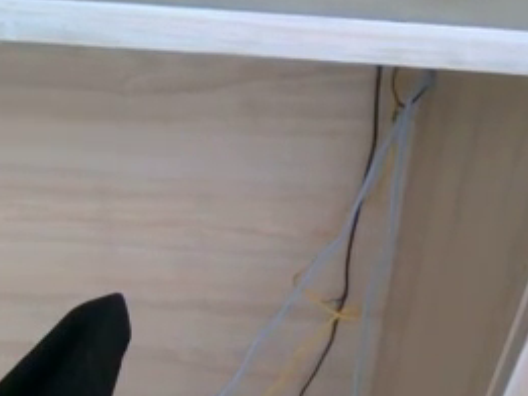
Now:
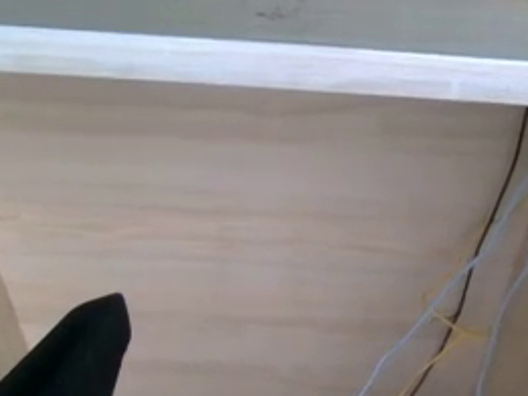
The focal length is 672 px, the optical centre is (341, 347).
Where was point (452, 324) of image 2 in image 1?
[332, 306]
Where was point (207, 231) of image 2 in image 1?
[83, 211]
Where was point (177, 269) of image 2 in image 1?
[59, 250]
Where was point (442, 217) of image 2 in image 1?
[313, 197]
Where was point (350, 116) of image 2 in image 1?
[206, 94]
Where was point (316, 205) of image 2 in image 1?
[187, 185]
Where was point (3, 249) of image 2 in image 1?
out of view
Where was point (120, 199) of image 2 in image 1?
out of view
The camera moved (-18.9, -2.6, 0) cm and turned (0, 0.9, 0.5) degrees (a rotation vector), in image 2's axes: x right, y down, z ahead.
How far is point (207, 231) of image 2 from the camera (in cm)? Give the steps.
Same point in image 1: (83, 211)
Lens distortion: small
Without the rotation = (83, 211) rotated by (0, -0.9, -0.5) degrees = (70, 212)
Disparity in x = 70 - 207 = -137 px
Pixels from centre = 70 - 341 = -271 px
Depth = (focal length · move right - pixels from centre · move ahead) / disparity = (672 · (-18.9) - (-271) · 0) / (-137) = (-12700.8 - 0) / (-137) = -12700.8 / (-137) = 92.7 cm
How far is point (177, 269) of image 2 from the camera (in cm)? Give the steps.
Same point in image 1: (59, 250)
Lens distortion: small
Without the rotation = (59, 250) rotated by (0, -0.9, -0.5) degrees = (46, 252)
Disparity in x = 46 - 177 = -131 px
Pixels from centre = 46 - 341 = -295 px
Depth = (focal length · move right - pixels from centre · move ahead) / disparity = (672 · (-18.9) - (-295) · 0) / (-131) = (-12700.8 - 0) / (-131) = -12700.8 / (-131) = 97.0 cm
